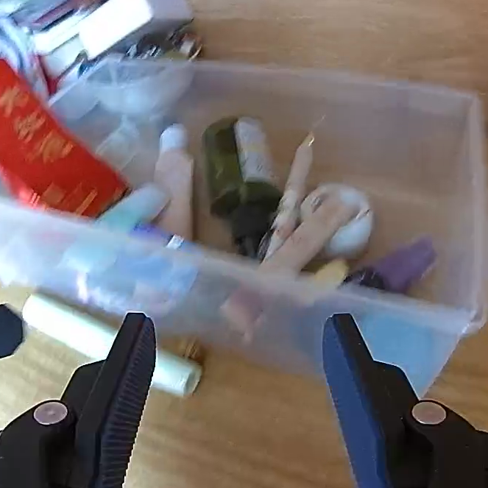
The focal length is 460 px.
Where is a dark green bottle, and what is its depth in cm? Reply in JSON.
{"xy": [241, 179], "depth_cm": 24.1}
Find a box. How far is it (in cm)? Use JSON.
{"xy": [405, 143], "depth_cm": 26.5}
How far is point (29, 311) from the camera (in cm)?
22.9
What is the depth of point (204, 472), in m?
0.168
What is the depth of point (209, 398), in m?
0.196
